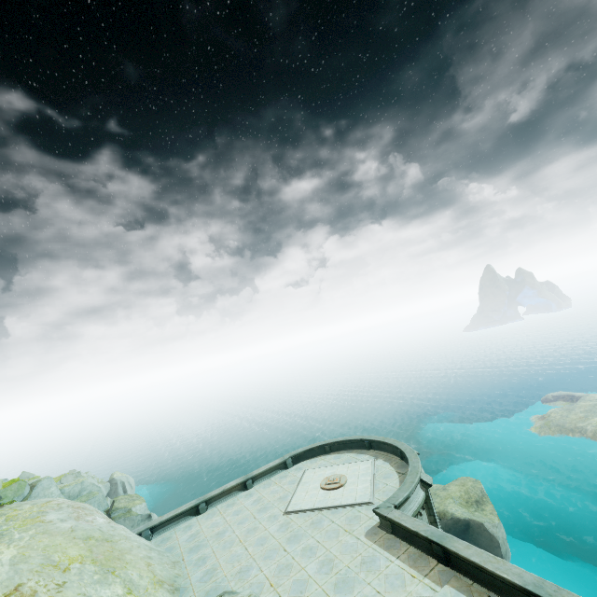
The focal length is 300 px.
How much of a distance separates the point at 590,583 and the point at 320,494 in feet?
68.2

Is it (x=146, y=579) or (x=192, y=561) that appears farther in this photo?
(x=192, y=561)

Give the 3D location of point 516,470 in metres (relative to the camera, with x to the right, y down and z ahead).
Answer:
(26.98, 21.31, 36.97)

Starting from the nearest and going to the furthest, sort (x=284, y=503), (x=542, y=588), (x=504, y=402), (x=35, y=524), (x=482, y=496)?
1. (x=542, y=588)
2. (x=35, y=524)
3. (x=284, y=503)
4. (x=482, y=496)
5. (x=504, y=402)

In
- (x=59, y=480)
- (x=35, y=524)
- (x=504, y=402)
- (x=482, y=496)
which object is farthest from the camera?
(x=504, y=402)

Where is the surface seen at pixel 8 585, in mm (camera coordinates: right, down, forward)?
(-11348, 11238, 11695)

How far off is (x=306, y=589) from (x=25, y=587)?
37.1 feet

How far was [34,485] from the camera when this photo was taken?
21656mm

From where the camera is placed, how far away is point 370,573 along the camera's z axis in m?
12.8

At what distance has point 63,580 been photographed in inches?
504

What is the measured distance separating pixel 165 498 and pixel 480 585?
230 feet

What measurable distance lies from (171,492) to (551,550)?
6650 cm

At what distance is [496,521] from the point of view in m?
24.1

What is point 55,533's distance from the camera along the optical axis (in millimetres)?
15203

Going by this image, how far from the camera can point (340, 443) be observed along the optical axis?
86.7ft

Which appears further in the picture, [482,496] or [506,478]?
[506,478]

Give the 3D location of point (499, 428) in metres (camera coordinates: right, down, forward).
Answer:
(30.98, 20.05, 46.00)

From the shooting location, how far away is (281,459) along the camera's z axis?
84.3 feet

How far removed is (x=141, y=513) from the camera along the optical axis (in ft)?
75.3

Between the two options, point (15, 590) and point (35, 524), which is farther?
point (35, 524)

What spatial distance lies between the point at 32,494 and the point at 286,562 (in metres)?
19.3

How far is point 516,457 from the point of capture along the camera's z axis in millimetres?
39938

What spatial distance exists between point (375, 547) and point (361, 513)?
279cm
